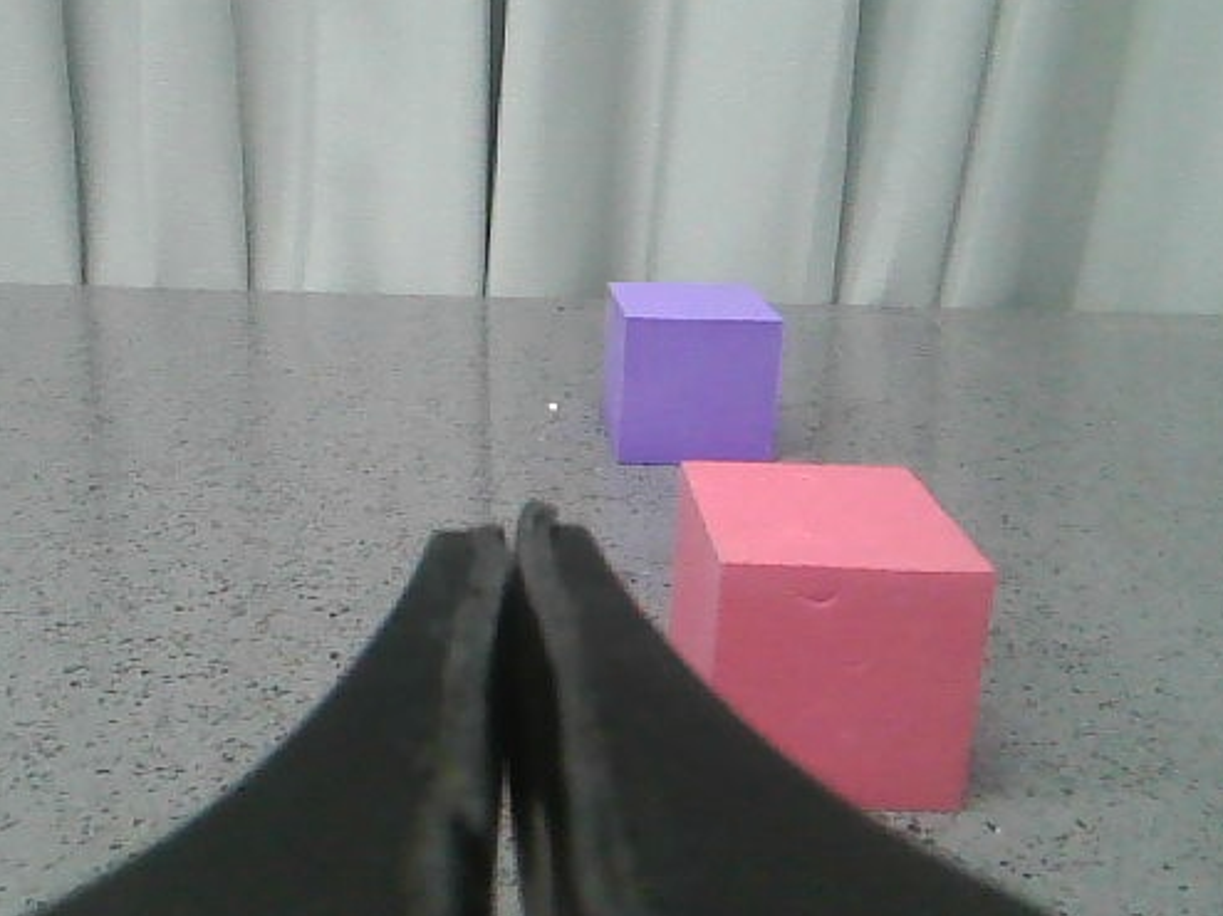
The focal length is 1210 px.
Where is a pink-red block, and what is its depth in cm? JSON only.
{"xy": [833, 602], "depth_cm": 26.8}
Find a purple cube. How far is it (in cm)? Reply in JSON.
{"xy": [689, 345], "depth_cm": 46.7}
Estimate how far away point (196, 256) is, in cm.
72.6
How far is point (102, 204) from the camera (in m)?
0.727
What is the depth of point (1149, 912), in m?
0.253
